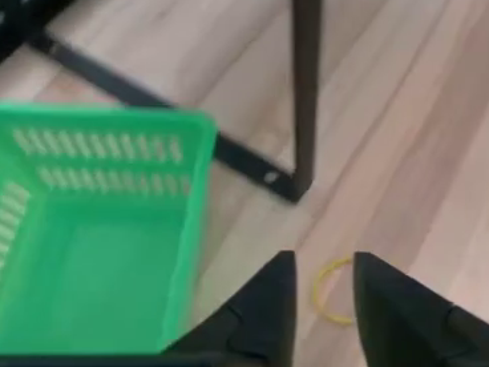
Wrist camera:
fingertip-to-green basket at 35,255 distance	17 centimetres
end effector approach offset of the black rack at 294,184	10 centimetres
